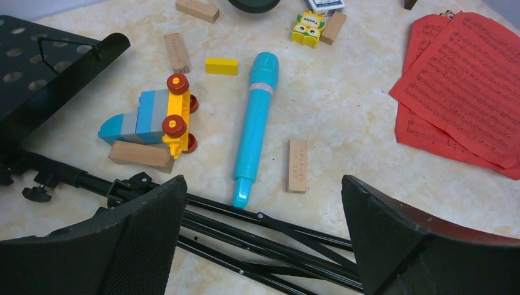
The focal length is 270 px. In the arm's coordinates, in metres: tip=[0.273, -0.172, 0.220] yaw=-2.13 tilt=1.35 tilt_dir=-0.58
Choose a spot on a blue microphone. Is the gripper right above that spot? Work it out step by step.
Blue microphone: pixel (254, 123)
Going straight down, the gripper lands at: (253, 232)
Gap right in the image ≈ 0.000 m
Gap up in the image ≈ 0.144 m
Image right, in the arm's axes = (cos(yaw), sin(yaw)) = (cos(-2.13), sin(-2.13)) = (-0.531, -0.848)
Image up, in the arm's axes = (-sin(yaw), cos(yaw)) = (0.848, -0.531)
Move = gap right · image right + gap up · image up = 0.000 · (-0.531, -0.848) + 0.144 · (0.848, -0.531) = (0.122, -0.076) m
New position = tip + move = (0.273, -0.172) + (0.122, -0.076) = (0.395, -0.248) m
Distance to move = √(0.122² + (-0.076)²) = 0.144 m
Lined up (within 0.02 m)? 0.144 ≥ 0.02, so no
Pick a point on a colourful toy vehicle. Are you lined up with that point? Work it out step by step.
Colourful toy vehicle: pixel (153, 120)
Going straight down, the gripper lands at: (253, 232)
Gap right in the image ≈ -0.130 m
Gap up in the image ≈ 0.134 m
Image right, in the arm's axes = (cos(yaw), sin(yaw)) = (cos(-2.13), sin(-2.13)) = (-0.531, -0.848)
Image up, in the arm's axes = (-sin(yaw), cos(yaw)) = (0.848, -0.531)
Move = gap right · image right + gap up · image up = -0.130 · (-0.531, -0.848) + 0.134 · (0.848, -0.531) = (0.183, 0.039) m
New position = tip + move = (0.273, -0.172) + (0.183, 0.039) = (0.456, -0.133) m
Distance to move = √(0.183² + 0.039²) = 0.187 m
Lined up (within 0.02 m)? 0.187 ≥ 0.02, so no
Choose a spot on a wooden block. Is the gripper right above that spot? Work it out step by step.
Wooden block: pixel (297, 165)
Going straight down, the gripper lands at: (253, 232)
Gap right in the image ≈ 0.059 m
Gap up in the image ≈ 0.095 m
Image right, in the arm's axes = (cos(yaw), sin(yaw)) = (cos(-2.13), sin(-2.13)) = (-0.531, -0.848)
Image up, in the arm's axes = (-sin(yaw), cos(yaw)) = (0.848, -0.531)
Move = gap right · image right + gap up · image up = 0.059 · (-0.531, -0.848) + 0.095 · (0.848, -0.531) = (0.049, -0.100) m
New position = tip + move = (0.273, -0.172) + (0.049, -0.100) = (0.322, -0.272) m
Distance to move = √(0.049² + (-0.100)²) = 0.111 m
Lined up (within 0.02 m)? 0.111 ≥ 0.02, so no
